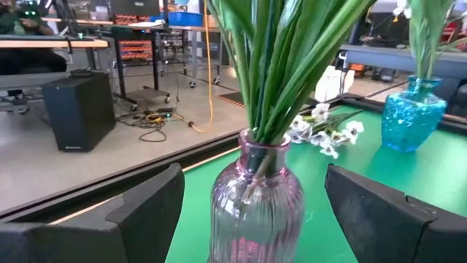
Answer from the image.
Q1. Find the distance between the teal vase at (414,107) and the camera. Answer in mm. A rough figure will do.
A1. 372

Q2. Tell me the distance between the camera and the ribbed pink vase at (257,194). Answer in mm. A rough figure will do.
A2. 127

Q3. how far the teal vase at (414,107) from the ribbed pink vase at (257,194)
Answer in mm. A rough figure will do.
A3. 374

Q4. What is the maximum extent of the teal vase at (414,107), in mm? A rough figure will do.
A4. 125

